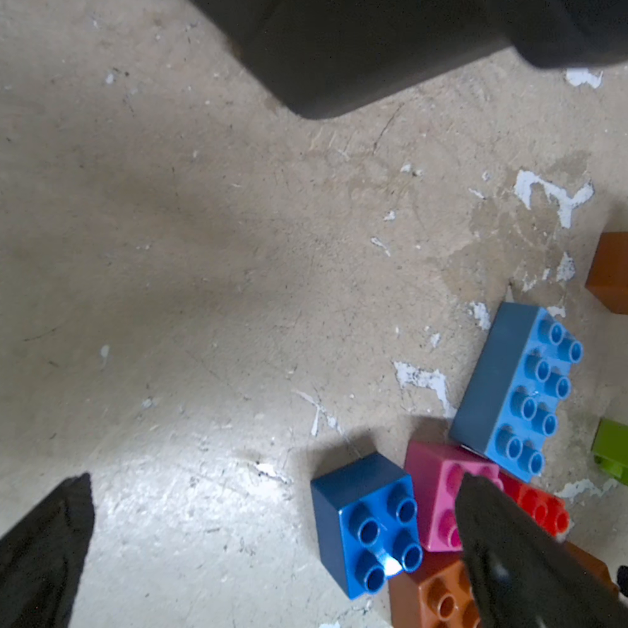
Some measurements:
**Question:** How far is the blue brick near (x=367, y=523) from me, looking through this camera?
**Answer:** 142 millimeters.

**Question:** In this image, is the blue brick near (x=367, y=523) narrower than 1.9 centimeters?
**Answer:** No.

